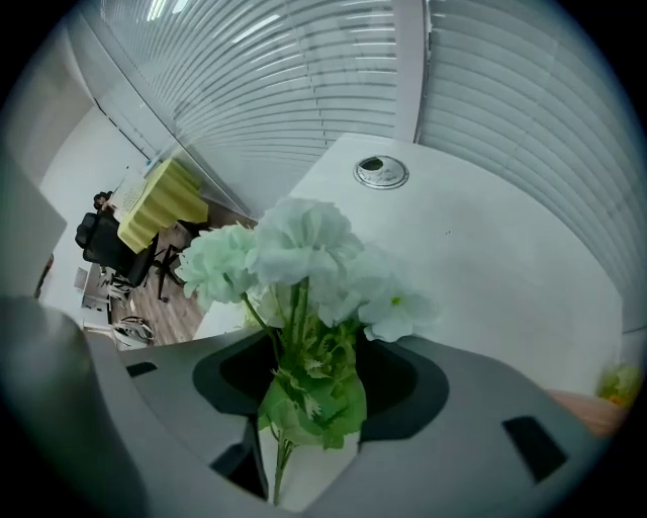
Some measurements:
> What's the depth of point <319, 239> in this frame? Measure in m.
0.073
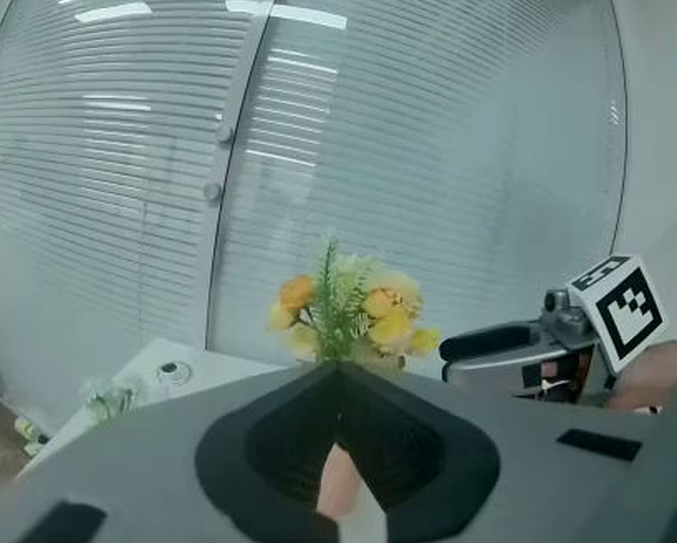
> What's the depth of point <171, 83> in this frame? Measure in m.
0.358
